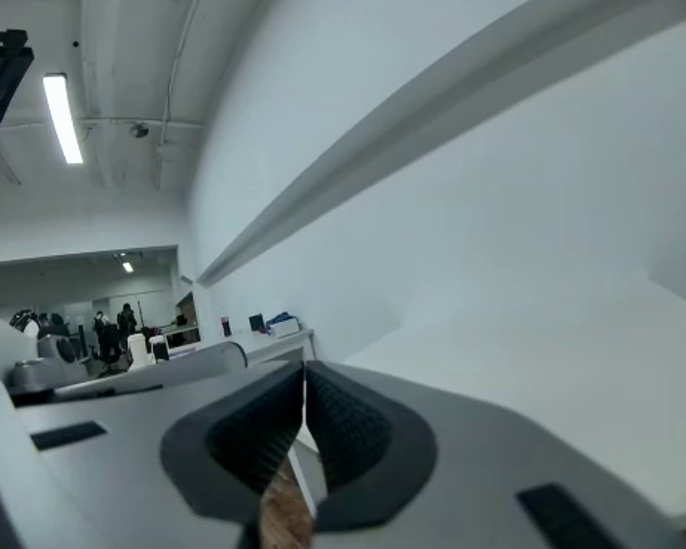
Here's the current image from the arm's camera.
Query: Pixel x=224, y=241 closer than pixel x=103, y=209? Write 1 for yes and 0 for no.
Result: 1
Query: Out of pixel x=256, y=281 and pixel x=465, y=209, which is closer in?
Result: pixel x=465, y=209
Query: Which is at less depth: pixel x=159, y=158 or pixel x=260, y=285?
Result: pixel x=260, y=285
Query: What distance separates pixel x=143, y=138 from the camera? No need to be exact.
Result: 1.8 m
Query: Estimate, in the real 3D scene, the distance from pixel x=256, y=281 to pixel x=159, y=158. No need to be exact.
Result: 2.3 m
